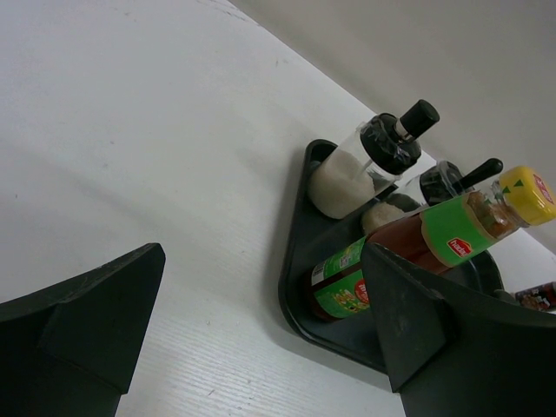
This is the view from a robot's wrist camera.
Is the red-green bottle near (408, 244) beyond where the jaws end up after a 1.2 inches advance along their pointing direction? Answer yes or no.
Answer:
Yes
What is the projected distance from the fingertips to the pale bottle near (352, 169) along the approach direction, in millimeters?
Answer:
154 millimeters
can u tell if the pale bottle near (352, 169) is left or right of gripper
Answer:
Right
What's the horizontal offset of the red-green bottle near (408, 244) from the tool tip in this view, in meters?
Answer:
Right 0.094 meters
